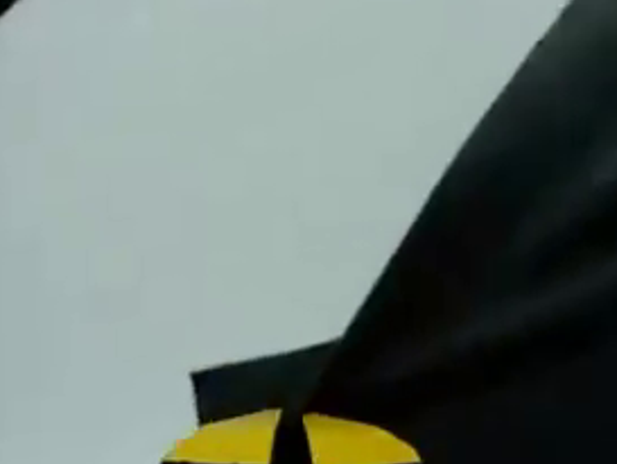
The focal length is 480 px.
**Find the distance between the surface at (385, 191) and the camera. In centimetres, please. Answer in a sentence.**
It's roughly 18.2cm from the lens.

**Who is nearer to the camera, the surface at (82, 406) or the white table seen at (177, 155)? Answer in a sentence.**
The surface at (82, 406) is nearer.

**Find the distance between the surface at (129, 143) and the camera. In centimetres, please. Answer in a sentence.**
The surface at (129, 143) sits about 27.5cm away.

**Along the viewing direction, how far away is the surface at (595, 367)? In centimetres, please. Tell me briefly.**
Roughly 12.1cm from the viewpoint.

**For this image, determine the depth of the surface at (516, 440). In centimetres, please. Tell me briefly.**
Somewhere near 12.3cm.

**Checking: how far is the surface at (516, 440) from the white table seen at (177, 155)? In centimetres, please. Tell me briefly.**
Around 20.8cm.

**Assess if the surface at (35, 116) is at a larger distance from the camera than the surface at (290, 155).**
Yes.

